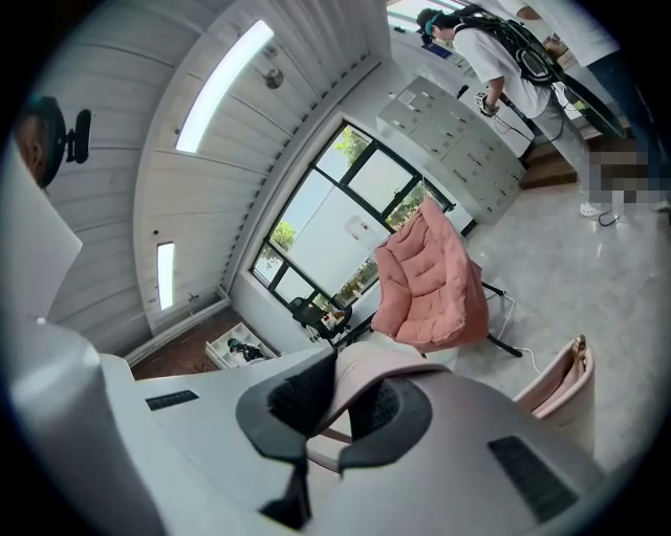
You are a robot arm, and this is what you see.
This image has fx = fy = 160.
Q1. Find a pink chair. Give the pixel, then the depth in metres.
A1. (429, 281), 0.96 meters

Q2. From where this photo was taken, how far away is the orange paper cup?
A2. The camera can't see the orange paper cup from here.

